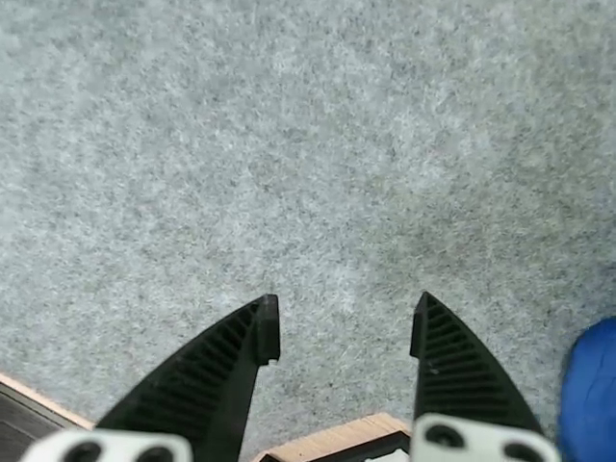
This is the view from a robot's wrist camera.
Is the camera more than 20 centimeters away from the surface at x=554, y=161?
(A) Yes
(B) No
(B) No
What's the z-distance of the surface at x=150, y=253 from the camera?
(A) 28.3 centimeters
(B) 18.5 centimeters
(B) 18.5 centimeters
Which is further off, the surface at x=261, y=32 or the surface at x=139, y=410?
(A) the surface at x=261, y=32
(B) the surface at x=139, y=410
(A) the surface at x=261, y=32
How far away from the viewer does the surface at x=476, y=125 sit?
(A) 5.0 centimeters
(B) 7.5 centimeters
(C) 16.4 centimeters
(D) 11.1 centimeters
(C) 16.4 centimeters
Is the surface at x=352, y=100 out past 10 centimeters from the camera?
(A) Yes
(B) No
(A) Yes
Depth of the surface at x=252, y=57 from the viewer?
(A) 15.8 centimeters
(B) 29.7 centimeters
(A) 15.8 centimeters
